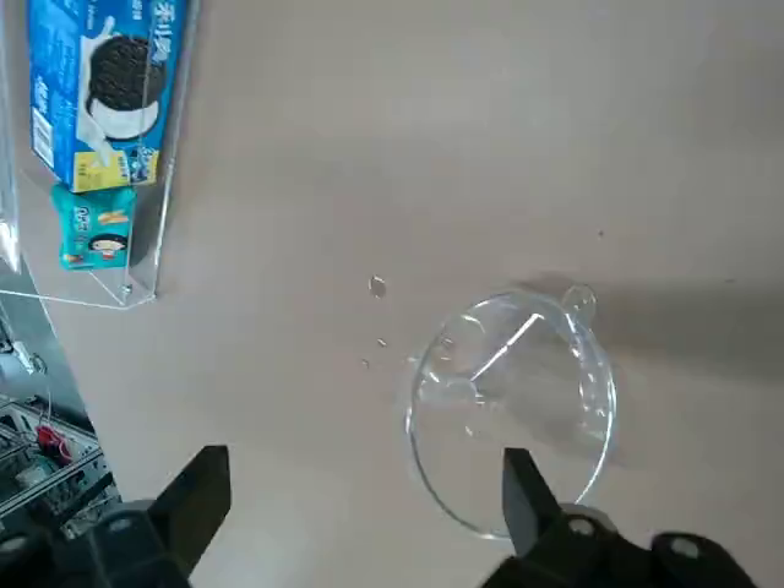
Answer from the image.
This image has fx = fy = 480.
To come at the funnel located at [516, 410] from its side facing the gripper, should you approach it from its right or left, in the camera's view? left
Want the funnel located at [516, 410] farther from the image centre? Push it from which side, left or right? left
